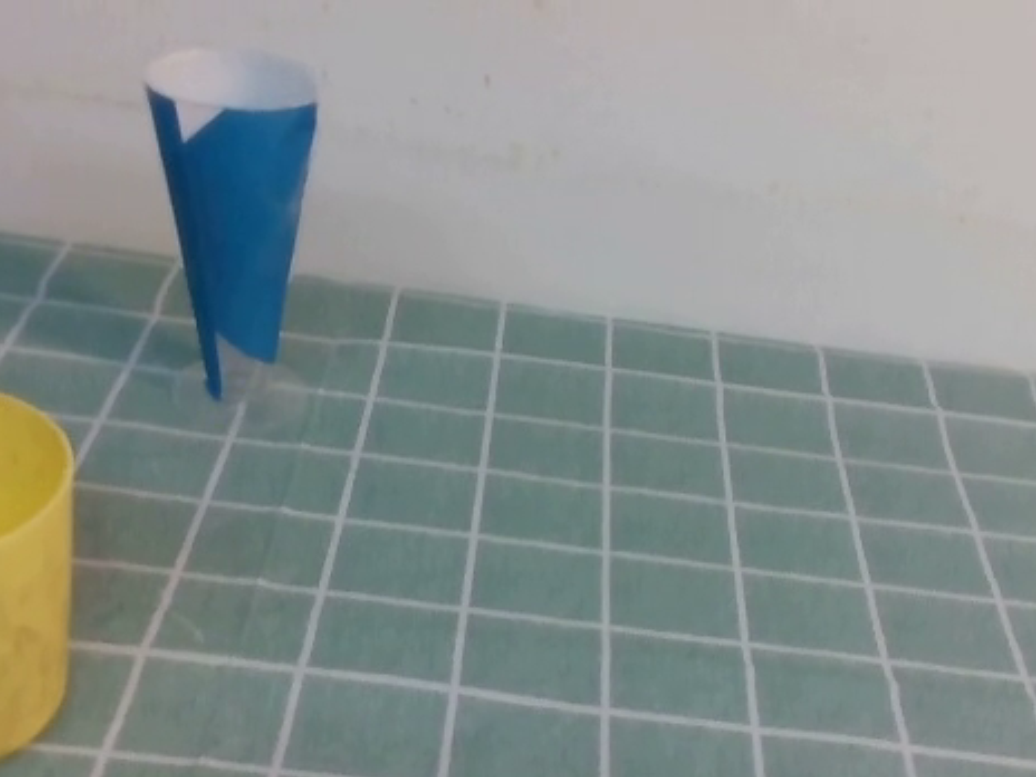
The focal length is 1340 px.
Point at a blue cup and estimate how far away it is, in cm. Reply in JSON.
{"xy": [233, 112], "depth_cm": 45.5}
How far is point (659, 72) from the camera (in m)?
0.58
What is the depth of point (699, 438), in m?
0.58
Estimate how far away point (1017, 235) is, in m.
0.62
